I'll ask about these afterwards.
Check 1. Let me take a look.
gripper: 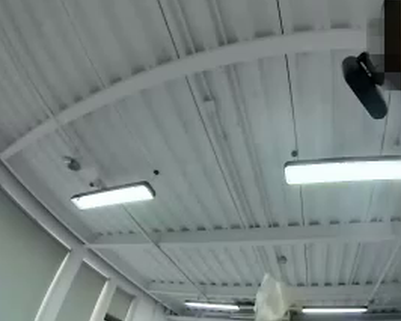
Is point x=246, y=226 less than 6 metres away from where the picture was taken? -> yes
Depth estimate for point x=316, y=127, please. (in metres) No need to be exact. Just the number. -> 1.7
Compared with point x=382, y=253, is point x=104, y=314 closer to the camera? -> no
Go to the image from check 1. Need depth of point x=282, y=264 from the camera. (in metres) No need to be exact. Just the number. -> 2.9
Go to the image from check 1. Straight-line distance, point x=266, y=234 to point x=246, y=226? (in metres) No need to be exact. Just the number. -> 0.3
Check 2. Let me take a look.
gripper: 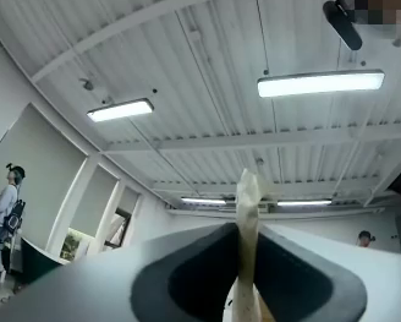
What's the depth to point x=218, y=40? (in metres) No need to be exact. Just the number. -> 1.5
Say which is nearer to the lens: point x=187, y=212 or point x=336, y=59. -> point x=336, y=59
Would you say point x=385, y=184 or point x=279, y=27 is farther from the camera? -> point x=385, y=184
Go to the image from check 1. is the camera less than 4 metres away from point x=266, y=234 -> yes
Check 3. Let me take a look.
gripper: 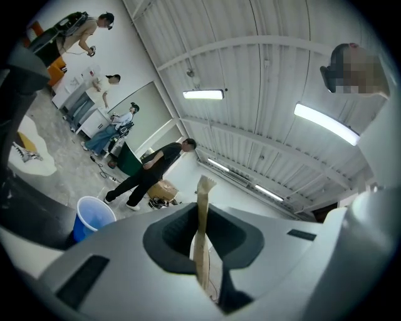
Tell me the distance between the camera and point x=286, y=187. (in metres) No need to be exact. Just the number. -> 2.5
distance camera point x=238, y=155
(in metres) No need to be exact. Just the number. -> 3.2
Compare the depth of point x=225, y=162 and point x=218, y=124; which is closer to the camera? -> point x=218, y=124
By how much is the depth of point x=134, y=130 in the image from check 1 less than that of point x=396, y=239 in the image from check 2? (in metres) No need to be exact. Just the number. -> 0.8
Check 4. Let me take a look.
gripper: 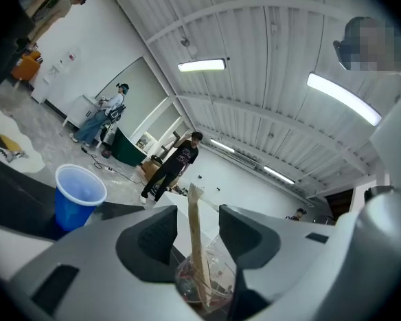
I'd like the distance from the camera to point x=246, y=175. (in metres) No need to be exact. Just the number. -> 4.3
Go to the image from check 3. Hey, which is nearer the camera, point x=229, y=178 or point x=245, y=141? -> point x=245, y=141
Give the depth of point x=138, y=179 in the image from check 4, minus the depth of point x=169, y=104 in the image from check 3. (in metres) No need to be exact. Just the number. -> -0.8
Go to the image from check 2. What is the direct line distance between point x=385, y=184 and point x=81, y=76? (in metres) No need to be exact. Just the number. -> 5.7
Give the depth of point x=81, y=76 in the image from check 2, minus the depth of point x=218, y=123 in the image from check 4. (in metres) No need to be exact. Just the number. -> -1.0
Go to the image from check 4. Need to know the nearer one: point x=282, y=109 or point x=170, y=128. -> point x=282, y=109
